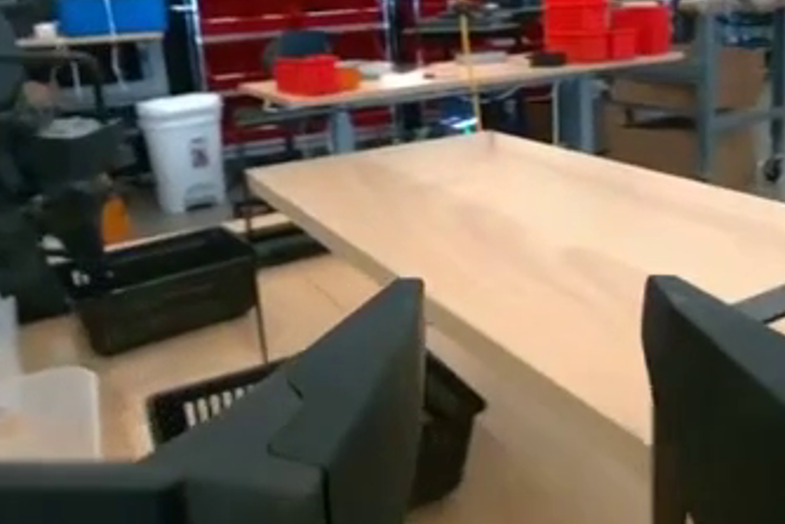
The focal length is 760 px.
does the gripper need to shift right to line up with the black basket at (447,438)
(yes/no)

No.

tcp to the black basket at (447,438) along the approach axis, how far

~21.8 cm.

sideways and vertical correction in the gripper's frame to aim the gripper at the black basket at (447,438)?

1.7 cm to the left, then 20.5 cm down.

